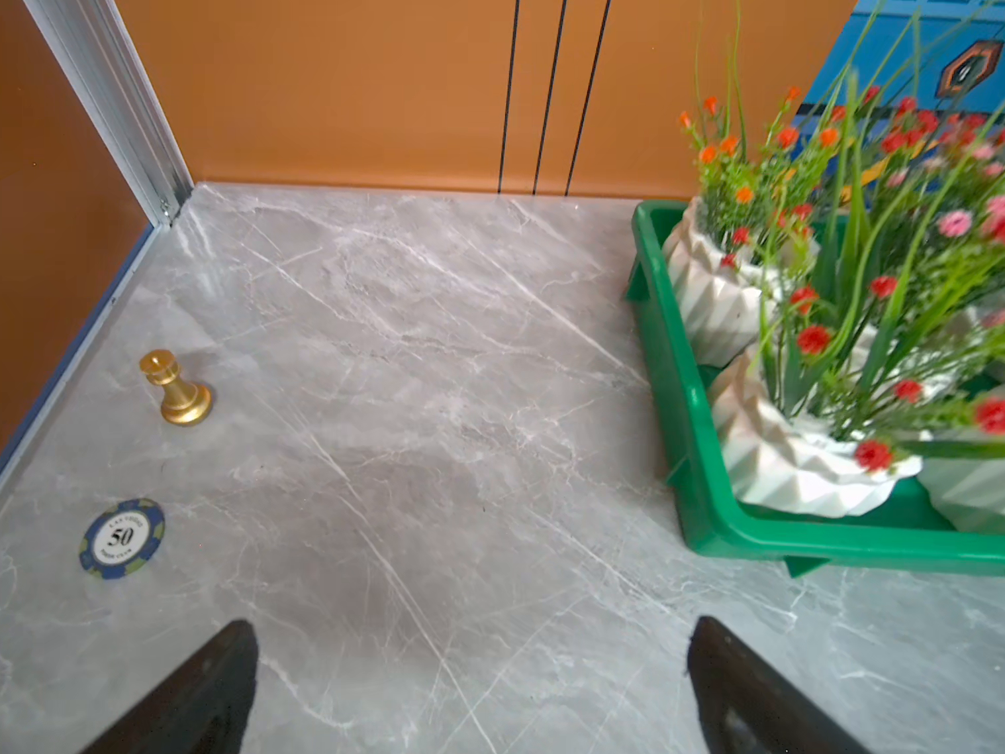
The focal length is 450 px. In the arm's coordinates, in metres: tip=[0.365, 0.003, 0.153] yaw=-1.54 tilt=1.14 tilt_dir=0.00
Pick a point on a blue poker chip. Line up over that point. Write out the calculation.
Blue poker chip: pixel (125, 534)
Spot straight below the gripper: (458, 709)
Offset right in the image ≈ -0.182 m
Offset up in the image ≈ 0.074 m
Image right, in the arm's axes = (cos(yaw), sin(yaw)) = (cos(-1.54), sin(-1.54)) = (0.031, -1.000)
Image up, in the arm's axes = (-sin(yaw), cos(yaw)) = (1.000, 0.031)
Move = offset right × image right + offset up × image up = -0.182 × (0.031, -1.000) + 0.074 × (1.000, 0.031) = (0.068, 0.184) m
Target = tip + move = (0.365, 0.003) + (0.068, 0.184) = (0.433, 0.187) m
Distance to move = √(0.068² + 0.184²) = 0.196 m
Lined up already (within 0.02 m)? 0.196 ≥ 0.02, so no
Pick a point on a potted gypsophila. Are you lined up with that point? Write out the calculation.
Potted gypsophila: pixel (827, 412)
Spot straight below the gripper: (458, 709)
Offset right in the image ≈ 0.154 m
Offset up in the image ≈ 0.091 m
Image right, in the arm's axes = (cos(yaw), sin(yaw)) = (cos(-1.54), sin(-1.54)) = (0.031, -1.000)
Image up, in the arm's axes = (-sin(yaw), cos(yaw)) = (1.000, 0.031)
Move = offset right × image right + offset up × image up = 0.154 × (0.031, -1.000) + 0.091 × (1.000, 0.031) = (0.096, -0.151) m
Target = tip + move = (0.365, 0.003) + (0.096, -0.151) = (0.461, -0.148) m
Distance to move = √(0.096² + (-0.151)²) = 0.179 m
Lined up (within 0.02 m)? 0.179 ≥ 0.02, so no
